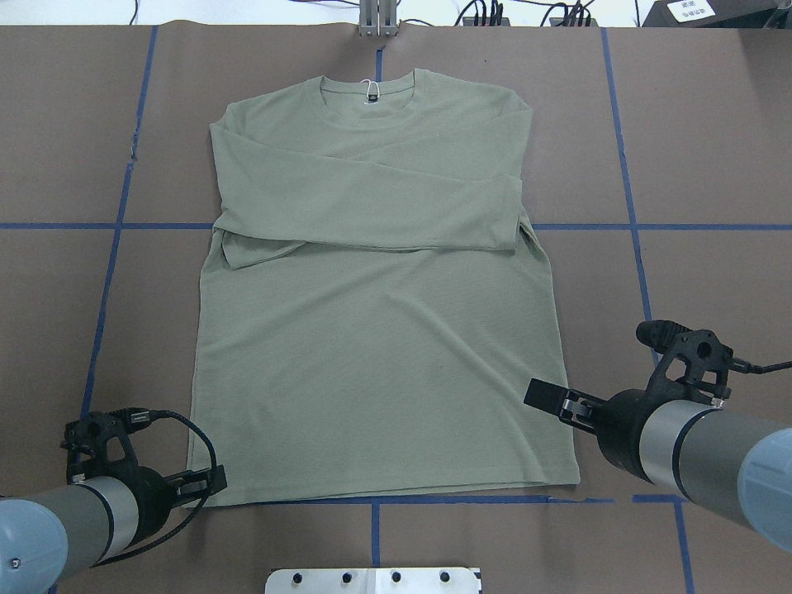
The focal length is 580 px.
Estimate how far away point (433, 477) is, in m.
0.761
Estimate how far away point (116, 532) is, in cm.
51.3
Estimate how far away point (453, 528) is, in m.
0.745
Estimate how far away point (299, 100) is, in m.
0.974
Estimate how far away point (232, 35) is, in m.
1.027
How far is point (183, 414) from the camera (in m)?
0.798
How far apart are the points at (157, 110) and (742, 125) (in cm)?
98.9
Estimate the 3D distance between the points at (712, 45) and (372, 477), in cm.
95.0
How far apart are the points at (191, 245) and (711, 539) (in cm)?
83.1
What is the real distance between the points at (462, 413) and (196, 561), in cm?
39.0
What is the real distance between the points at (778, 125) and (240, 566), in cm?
108.1
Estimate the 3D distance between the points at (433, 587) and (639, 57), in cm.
92.6
